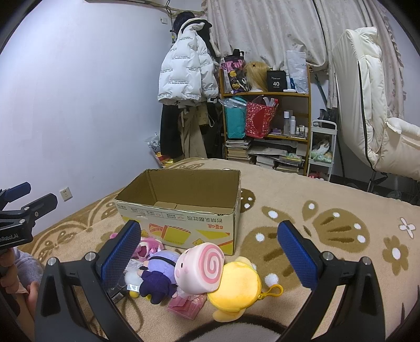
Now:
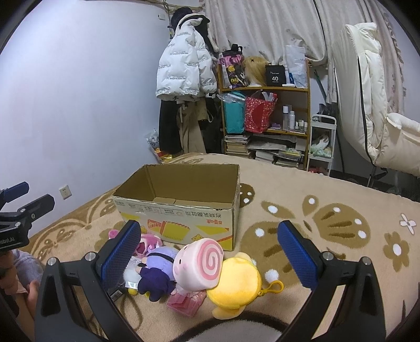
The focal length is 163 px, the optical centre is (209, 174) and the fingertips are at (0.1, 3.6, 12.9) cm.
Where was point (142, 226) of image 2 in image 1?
[144, 230]
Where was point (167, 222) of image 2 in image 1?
[168, 227]
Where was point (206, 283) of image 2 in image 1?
[207, 286]
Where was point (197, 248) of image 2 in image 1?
[199, 252]
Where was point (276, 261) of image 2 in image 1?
[275, 266]
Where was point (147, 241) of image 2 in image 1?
[148, 245]
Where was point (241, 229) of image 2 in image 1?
[242, 233]
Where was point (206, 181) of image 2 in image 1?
[207, 187]
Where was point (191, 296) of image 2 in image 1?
[192, 299]
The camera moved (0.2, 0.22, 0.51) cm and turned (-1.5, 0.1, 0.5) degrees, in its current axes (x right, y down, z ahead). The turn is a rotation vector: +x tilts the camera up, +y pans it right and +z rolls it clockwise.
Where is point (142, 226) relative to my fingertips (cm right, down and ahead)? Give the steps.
In image 1: (144, 230)
Lens distortion: too large to triangulate
Depth ≈ 30.4 cm
Right of the camera ≈ -13.8 cm
Down from the camera ≈ 10.8 cm
From the fingertips = (right, down, depth) - fingertips = (-13.8, 10.8, 30.4) - (0.1, 3.6, 12.9) = (-13.9, 7.2, 17.5) cm
Between the fingers? no
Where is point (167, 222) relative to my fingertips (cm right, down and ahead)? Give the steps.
In image 1: (168, 227)
Lens distortion: small
With the camera's turn undone = (168, 227) rotated by (1.5, -0.1, -0.5) degrees = (168, 223)
Disparity in x = 168 - 167 = 1 px, too small to triangulate
Depth ≈ 27.3 cm
Right of the camera ≈ -7.5 cm
Down from the camera ≈ 8.5 cm
From the fingertips = (right, down, depth) - fingertips = (-7.5, 8.5, 27.3) - (0.1, 3.6, 12.9) = (-7.6, 4.9, 14.4) cm
Between the fingers? no
